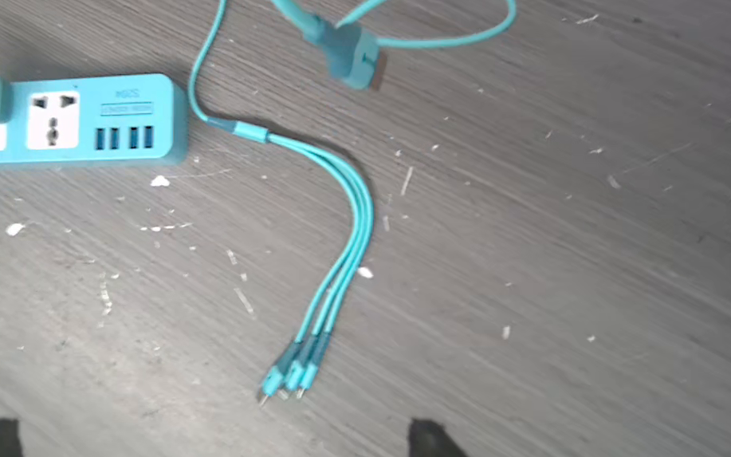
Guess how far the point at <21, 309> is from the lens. 322 mm
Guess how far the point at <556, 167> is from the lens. 335 mm
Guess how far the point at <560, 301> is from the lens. 334 mm
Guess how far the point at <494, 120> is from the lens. 334 mm
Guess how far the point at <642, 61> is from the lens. 338 mm
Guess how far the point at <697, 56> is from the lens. 339 mm
